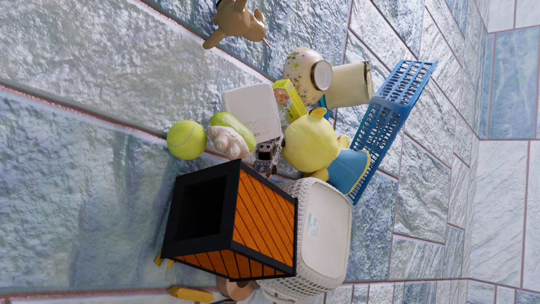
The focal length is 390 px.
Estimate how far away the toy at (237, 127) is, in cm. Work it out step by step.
Opposite edges: (212, 116), (252, 151)
Real size ≈ 8.9 cm
Size in the image = √((252 − 212)² + (151 − 116)²) = 53 px
Depth = focal length × real size / size in the image = 390 × 8.9 / 53 = 65.5 cm
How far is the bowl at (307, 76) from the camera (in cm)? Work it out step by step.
Opposite edges: (291, 52), (324, 94)
Real size ≈ 12.6 cm
Size in the image = √((324 − 291)² + (94 − 52)²) = 53 px
Depth = focal length × real size / size in the image = 390 × 12.6 / 53 = 92.7 cm
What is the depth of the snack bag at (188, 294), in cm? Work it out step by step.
Opposite edges: (168, 290), (215, 299)
Real size ≈ 8.4 cm
Size in the image = √((215 − 168)² + (299 − 290)²) = 48 px
Depth = focal length × real size / size in the image = 390 × 8.4 / 48 = 68.2 cm
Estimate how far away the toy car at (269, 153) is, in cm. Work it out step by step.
Opposite edges: (281, 133), (268, 179)
Real size ≈ 10.0 cm
Size in the image = √((281 − 268)² + (179 − 133)²) = 48 px
Depth = focal length × real size / size in the image = 390 × 10.0 / 48 = 81.2 cm
